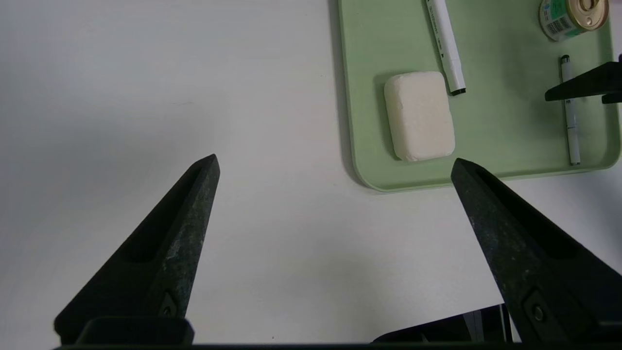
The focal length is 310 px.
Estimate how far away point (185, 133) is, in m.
0.268
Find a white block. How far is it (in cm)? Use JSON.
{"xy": [420, 116], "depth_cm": 30.0}
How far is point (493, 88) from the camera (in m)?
0.361
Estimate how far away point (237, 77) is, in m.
0.282
